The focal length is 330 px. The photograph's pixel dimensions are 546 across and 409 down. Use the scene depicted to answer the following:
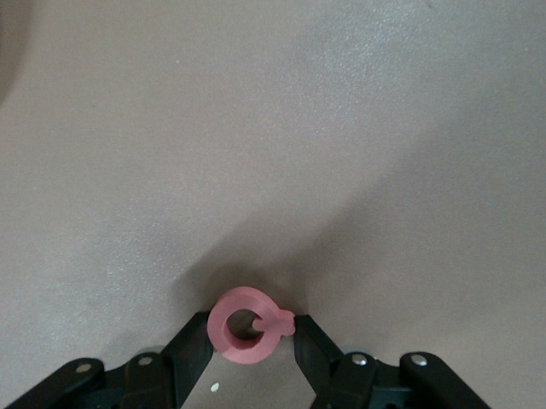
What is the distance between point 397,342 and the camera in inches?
5.97

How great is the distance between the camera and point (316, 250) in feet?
0.487

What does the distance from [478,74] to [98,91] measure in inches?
6.44

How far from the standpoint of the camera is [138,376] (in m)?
0.101

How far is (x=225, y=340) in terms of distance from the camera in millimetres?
139

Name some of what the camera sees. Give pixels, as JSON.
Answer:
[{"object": "pink-red ring-shaped letter", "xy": [246, 325]}]

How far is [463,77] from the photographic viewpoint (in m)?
0.138

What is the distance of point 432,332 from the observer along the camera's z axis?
0.151 meters

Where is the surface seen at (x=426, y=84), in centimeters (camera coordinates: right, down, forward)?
(6.4, -5.1, 13.9)

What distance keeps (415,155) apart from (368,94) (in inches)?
1.31

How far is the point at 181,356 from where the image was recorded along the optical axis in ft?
0.386

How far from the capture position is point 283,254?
14.9 cm

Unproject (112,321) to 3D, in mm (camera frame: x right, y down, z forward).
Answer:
(-78, 55, 157)

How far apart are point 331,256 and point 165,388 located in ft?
0.277

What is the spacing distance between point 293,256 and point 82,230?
0.098 meters
